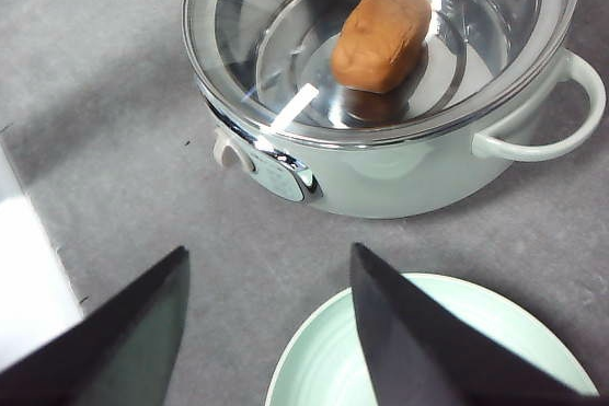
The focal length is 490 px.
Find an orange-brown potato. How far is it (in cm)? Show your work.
Pixel: (382, 36)
Edge pixels: (344, 24), (421, 49)
Apparent size = √((421 − 344)² + (49 − 24)²) = 81 px
Real size ≈ 5.9 cm
Distance = focal length × real size ÷ apparent size = 490 × 5.9 ÷ 81 = 35.7 cm
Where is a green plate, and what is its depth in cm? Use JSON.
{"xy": [526, 336], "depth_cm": 30.7}
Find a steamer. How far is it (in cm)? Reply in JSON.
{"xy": [391, 171], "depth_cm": 28.4}
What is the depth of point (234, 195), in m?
0.42
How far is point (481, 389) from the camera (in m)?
0.07
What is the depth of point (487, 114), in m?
0.26
